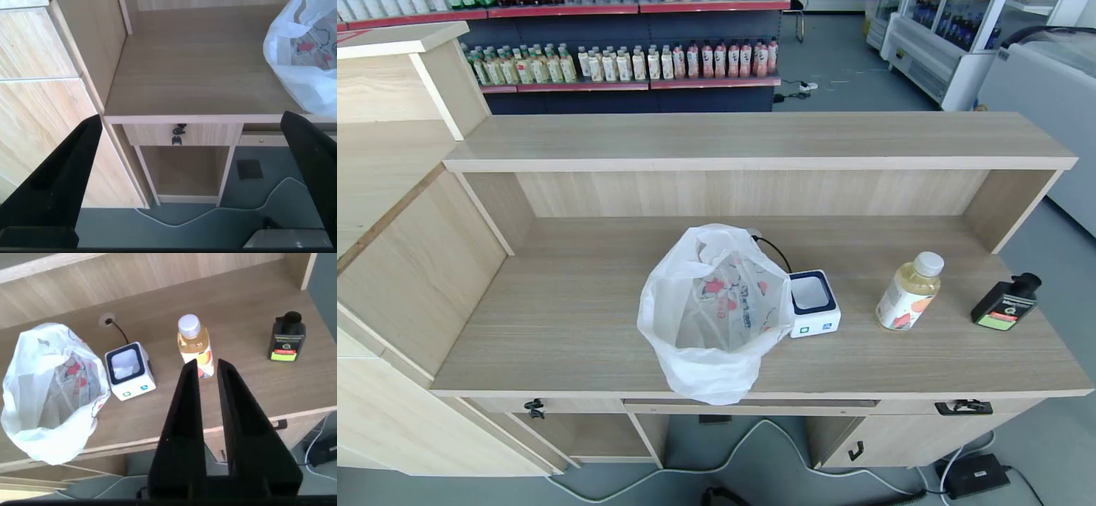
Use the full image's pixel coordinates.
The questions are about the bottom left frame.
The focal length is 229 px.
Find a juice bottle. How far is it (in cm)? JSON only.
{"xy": [194, 342], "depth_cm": 45.0}
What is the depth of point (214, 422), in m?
0.513
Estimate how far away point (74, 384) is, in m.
0.634
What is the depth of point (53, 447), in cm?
48.9
